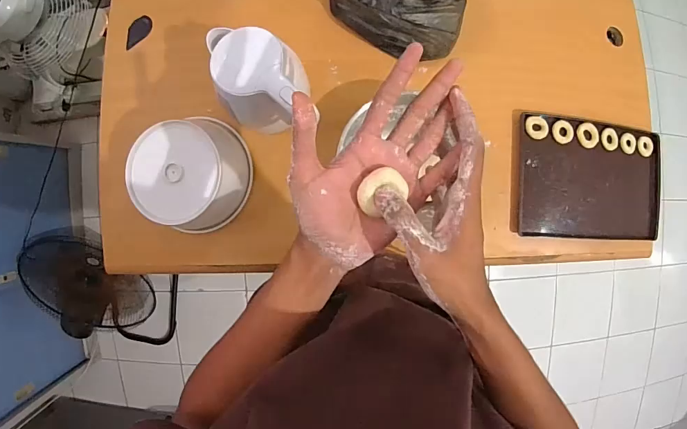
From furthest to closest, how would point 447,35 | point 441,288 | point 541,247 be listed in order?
1. point 541,247
2. point 447,35
3. point 441,288

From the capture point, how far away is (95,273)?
3.890ft

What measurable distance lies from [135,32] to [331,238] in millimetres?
692

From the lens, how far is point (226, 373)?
357mm

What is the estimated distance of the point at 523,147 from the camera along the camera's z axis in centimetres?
76.1

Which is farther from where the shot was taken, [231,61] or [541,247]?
[541,247]

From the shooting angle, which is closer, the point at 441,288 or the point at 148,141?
the point at 441,288

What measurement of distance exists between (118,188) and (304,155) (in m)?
0.608

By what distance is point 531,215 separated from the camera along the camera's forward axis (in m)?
0.769

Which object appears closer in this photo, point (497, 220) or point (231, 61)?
point (231, 61)

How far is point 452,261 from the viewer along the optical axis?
1.003ft

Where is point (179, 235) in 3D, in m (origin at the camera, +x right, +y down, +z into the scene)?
(-0.314, 0.038, 0.773)

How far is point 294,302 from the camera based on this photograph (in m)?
0.364

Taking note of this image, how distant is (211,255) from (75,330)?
80.8 centimetres

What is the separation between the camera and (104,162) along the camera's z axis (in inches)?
29.73

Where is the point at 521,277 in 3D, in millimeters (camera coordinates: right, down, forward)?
(696, 240, 1551)

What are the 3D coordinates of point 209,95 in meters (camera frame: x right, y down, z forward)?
(-0.252, -0.227, 0.757)

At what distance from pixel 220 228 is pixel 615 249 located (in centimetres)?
82.1

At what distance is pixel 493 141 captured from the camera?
30.36 inches

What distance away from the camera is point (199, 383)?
1.215 ft

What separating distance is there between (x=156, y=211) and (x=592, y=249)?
0.832 metres

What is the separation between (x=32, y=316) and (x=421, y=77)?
1.250 metres

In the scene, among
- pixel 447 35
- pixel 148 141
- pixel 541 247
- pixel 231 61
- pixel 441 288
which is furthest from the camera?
pixel 541 247
